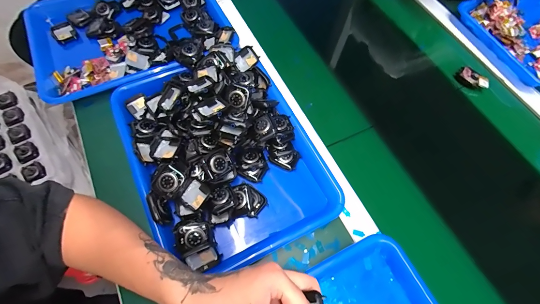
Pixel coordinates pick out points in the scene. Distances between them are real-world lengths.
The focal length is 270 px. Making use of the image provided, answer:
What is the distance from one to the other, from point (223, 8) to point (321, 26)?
38.5 cm

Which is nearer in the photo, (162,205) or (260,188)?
(162,205)

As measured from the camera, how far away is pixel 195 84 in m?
0.42

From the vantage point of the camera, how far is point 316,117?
1.05 meters

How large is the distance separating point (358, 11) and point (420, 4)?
0.609ft

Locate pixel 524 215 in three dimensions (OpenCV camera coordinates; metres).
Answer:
(0.774, 0.193, 0.826)

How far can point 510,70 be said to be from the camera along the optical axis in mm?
534

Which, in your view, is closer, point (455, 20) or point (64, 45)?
point (64, 45)

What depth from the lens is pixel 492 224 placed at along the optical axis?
871 millimetres

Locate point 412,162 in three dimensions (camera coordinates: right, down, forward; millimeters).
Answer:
(519, 38, 993)

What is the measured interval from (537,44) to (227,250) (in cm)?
72.7

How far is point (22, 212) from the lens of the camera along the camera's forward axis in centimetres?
27.9

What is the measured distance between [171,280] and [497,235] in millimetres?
1026

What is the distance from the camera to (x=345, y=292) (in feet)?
1.13

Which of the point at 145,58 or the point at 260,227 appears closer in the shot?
the point at 260,227

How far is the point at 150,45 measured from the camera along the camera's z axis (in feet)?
1.58

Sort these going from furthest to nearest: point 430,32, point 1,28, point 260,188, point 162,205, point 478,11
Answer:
point 1,28 → point 430,32 → point 478,11 → point 260,188 → point 162,205

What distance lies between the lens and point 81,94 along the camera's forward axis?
43.4cm

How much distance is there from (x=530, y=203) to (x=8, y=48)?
191.1 centimetres

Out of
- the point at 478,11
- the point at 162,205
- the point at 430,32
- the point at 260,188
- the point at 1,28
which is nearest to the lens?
the point at 162,205

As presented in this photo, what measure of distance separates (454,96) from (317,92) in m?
0.43

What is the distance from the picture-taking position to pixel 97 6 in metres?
0.52

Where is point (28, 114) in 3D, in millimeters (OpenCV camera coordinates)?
(-538, -84, 606)
